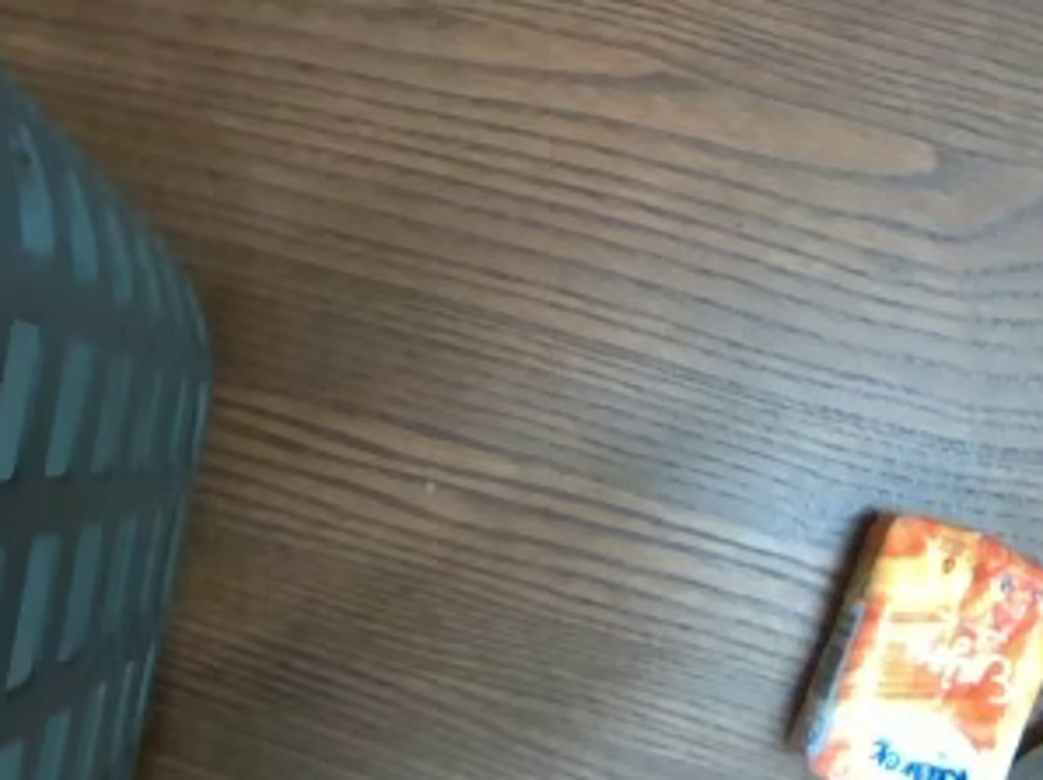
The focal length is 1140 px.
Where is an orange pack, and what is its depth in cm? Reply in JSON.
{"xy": [957, 610], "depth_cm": 30.5}
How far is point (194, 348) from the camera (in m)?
0.32
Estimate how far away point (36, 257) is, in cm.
18.9
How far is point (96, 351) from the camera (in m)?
0.23
